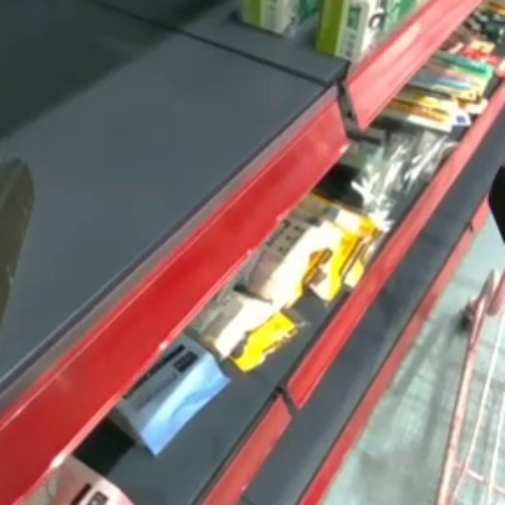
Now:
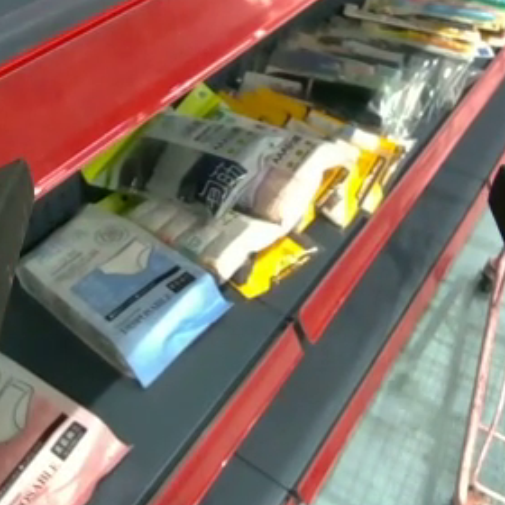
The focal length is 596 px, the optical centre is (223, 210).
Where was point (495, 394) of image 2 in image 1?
[470, 429]
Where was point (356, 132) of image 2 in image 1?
[340, 212]
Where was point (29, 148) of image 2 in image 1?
[95, 391]
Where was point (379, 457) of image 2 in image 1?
[364, 490]
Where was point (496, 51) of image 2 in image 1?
[473, 118]
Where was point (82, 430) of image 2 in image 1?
[104, 498]
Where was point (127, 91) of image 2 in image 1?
[156, 331]
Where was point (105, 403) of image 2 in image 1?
[120, 470]
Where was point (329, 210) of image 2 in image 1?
[315, 285]
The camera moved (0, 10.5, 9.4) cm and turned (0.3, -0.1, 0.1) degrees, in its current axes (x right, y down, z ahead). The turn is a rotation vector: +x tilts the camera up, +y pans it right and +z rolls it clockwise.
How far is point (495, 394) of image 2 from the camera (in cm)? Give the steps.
In image 1: (470, 429)
Lens distortion: small
Without the rotation = (470, 429) rotated by (-0.3, 0.1, -0.1) degrees = (472, 432)
Parallax in y = 432 − 394 = 38 px
Pixels from centre = 432 − 210 = 222 px
Depth = (focal length × move down − pixels from centre × move ahead) ÷ parallax = (596 × 10.5 − 222 × 9.4) ÷ 38 = (6258 − 2086.8) ÷ 38 = 4171.2 ÷ 38 = 109.8 cm
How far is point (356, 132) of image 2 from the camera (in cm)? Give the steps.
In image 1: (340, 212)
Lens distortion: small
Without the rotation = (340, 212) rotated by (-0.3, 0.1, -0.1) degrees = (341, 215)
Parallax in y = 215 − 132 = 83 px
Pixels from centre = 215 − 210 = 5 px
Depth = (focal length × move down − pixels from centre × move ahead) ÷ parallax = (596 × 10.5 − 5 × 9.4) ÷ 83 = (6258 − 47) ÷ 83 = 6211 ÷ 83 = 74.8 cm
